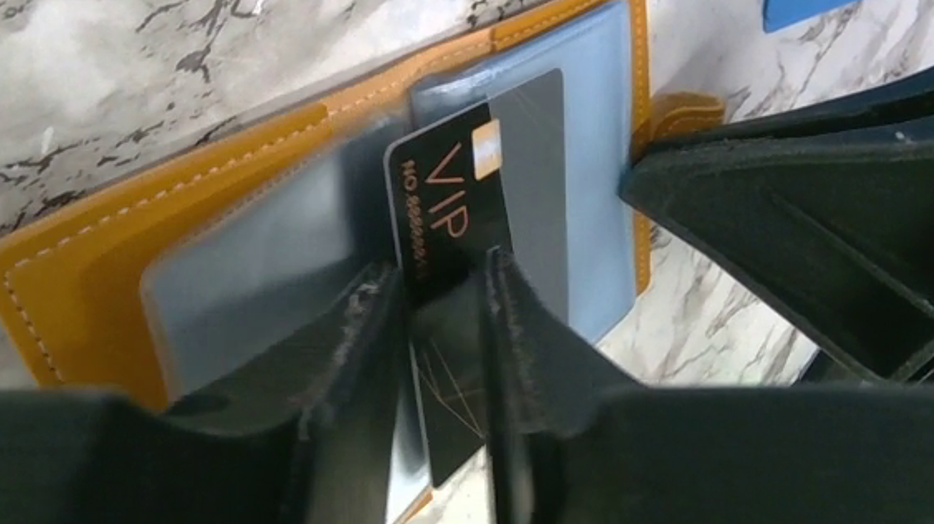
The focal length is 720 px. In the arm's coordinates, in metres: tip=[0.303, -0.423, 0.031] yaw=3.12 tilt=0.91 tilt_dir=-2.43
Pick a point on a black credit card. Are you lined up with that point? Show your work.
Black credit card: pixel (442, 191)
Going straight down, the gripper lands at: (444, 266)
Gap right in the image ≈ -0.002 m
Gap up in the image ≈ 0.018 m
Image right, in the arm's axes = (cos(yaw), sin(yaw)) = (cos(3.12), sin(3.12)) = (-1.000, 0.022)
Image up, in the arm's axes = (-sin(yaw), cos(yaw)) = (-0.022, -1.000)
Move = gap right × image right + gap up × image up = -0.002 × (-1.000, 0.022) + 0.018 × (-0.022, -1.000) = (0.002, -0.018) m
New position = tip + move = (0.303, -0.423) + (0.002, -0.018) = (0.305, -0.441) m
Length of the move = √(0.002² + (-0.018)²) = 0.018 m
Lined up (within 0.02 m)? 0.018 < 0.02, so yes
